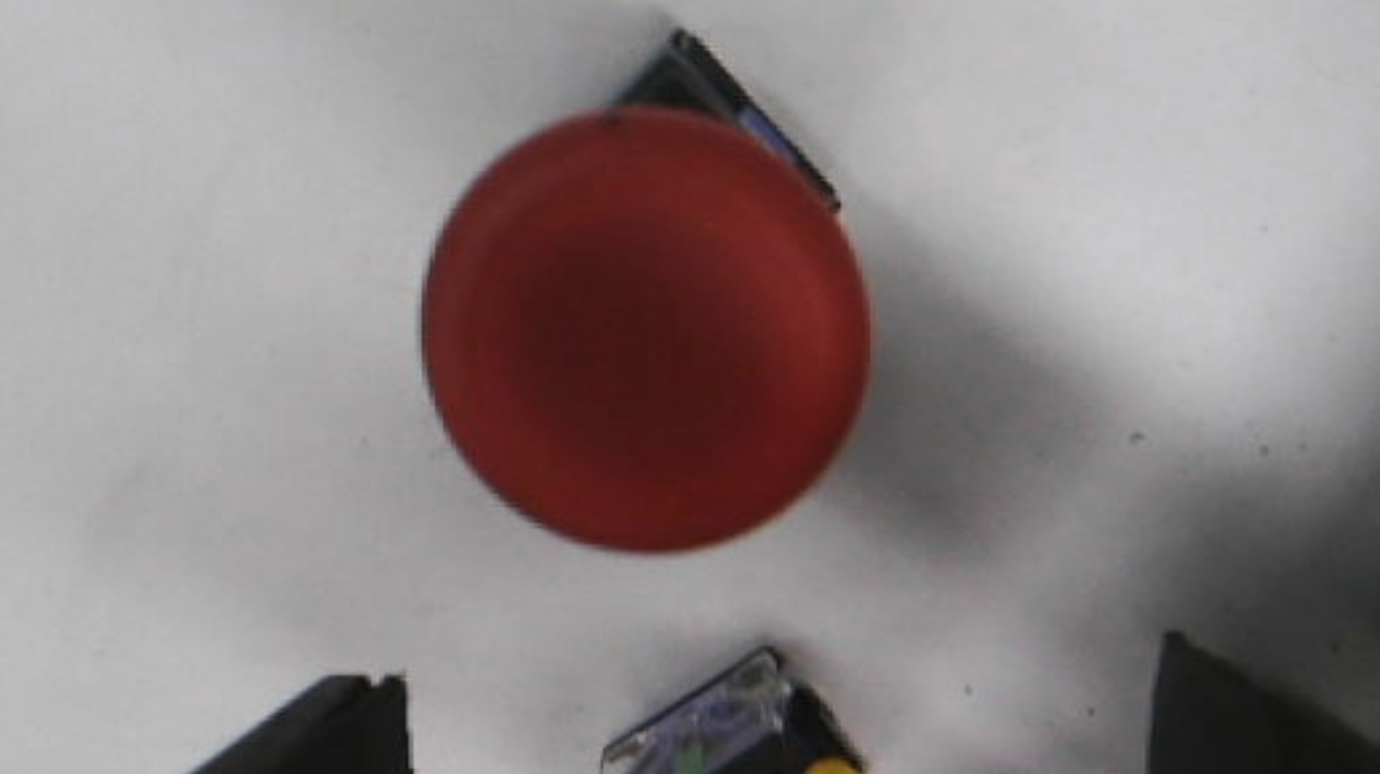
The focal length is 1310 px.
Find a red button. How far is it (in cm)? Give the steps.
Position in the image: (649, 324)
Opposite edges: (486, 172), (803, 489)
Apparent span = √((803 − 486)² + (489 − 172)²) = 448 px
Actual span ≈ 3.8 cm
Distance from the camera = focal length × actual span ÷ apparent span = 1310 × 3.8 ÷ 448 = 11.1 cm
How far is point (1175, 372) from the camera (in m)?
0.19
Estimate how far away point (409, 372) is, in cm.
18.7
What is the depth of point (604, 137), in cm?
10.7
